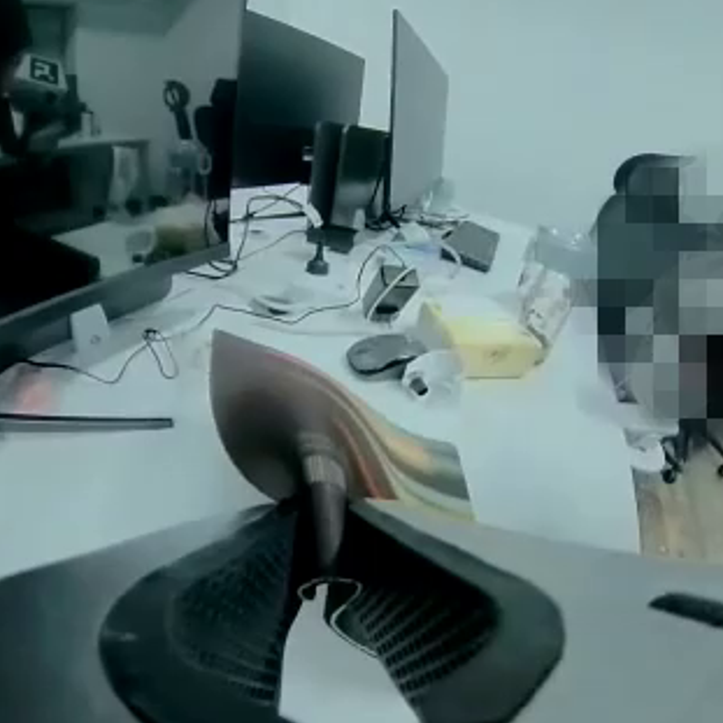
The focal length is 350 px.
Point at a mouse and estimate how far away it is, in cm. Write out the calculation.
Location: (382, 356)
Endpoints: (347, 356), (417, 356)
Size in the image = 417 - 347 = 70 px
Real size: about 7.6 cm
Depth = focal length * real size / size in the image = 350 * 7.6 / 70 = 38.0 cm
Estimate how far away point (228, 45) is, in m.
0.25
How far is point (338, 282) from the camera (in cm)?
53.2
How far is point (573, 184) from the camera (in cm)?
155.8
